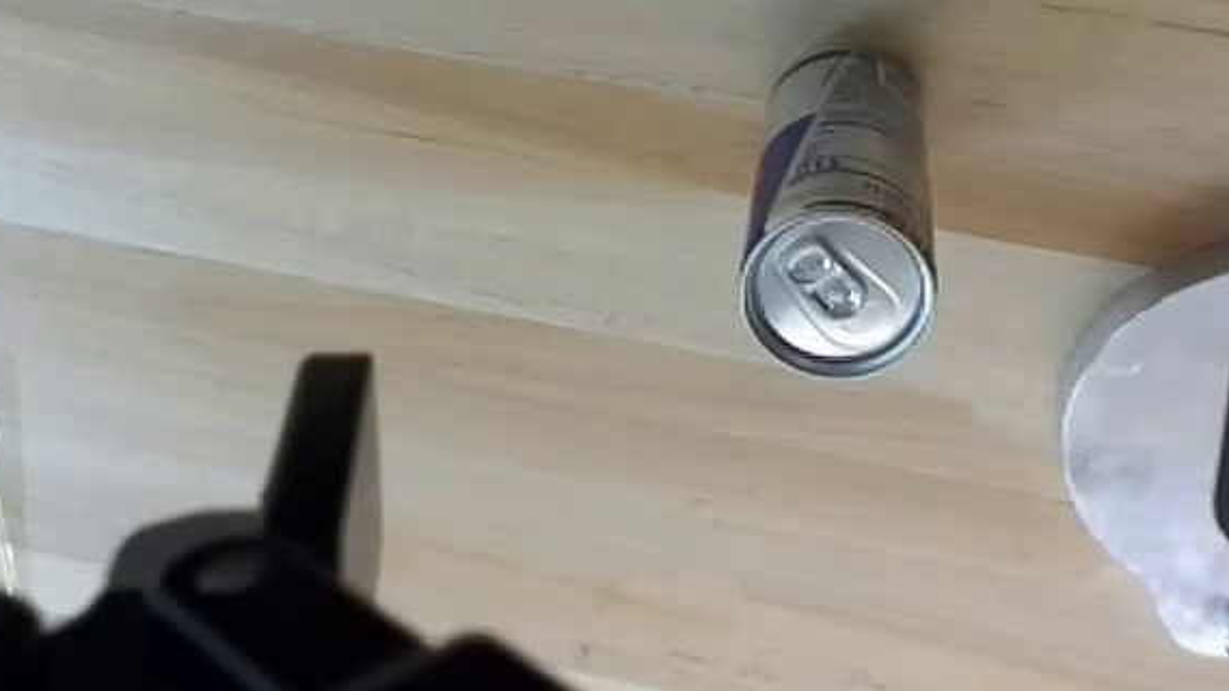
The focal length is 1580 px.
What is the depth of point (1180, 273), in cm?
54.0
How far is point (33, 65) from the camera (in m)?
0.617
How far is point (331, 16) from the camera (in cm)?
57.9
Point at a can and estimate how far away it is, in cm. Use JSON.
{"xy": [839, 277], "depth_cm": 43.7}
